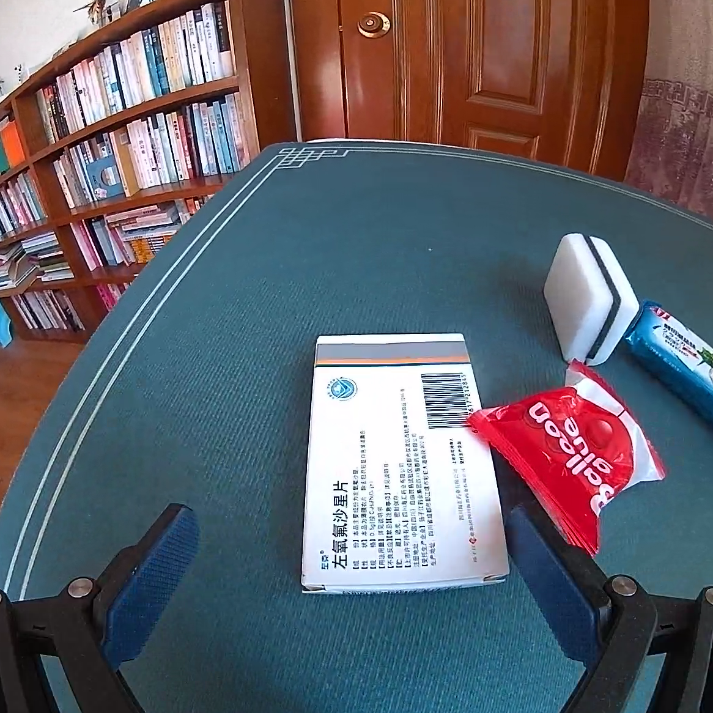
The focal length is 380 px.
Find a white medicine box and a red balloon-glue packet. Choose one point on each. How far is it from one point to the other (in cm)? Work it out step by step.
White medicine box: pixel (401, 457), depth: about 12.3 cm
Red balloon-glue packet: pixel (572, 450), depth: about 11.4 cm
Offset in the image plane: about 6.0 cm
Depth offset = 12.3 - 11.4 = 0.9 cm
Straight-line distance = sqrt(offset in the image plane^2 + depth offset^2) = sqrt(6.0^2 + 0.9^2) = 6.1 cm
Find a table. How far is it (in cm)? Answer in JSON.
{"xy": [242, 310], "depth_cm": 20.4}
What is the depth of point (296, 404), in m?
0.165
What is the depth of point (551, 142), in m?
0.672
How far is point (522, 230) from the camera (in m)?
0.248
